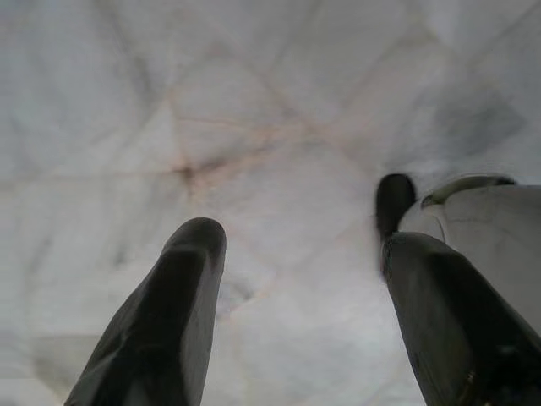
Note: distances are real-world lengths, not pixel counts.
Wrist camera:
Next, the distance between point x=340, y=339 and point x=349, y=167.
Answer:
About 31.9 centimetres.
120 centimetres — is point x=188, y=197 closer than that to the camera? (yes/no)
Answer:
Yes.
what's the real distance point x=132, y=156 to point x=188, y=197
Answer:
About 13.7 centimetres.
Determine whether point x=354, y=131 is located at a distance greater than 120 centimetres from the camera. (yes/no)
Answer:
No.
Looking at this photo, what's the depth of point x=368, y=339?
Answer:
About 63.6 centimetres.
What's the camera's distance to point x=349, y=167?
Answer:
About 61.7 centimetres.
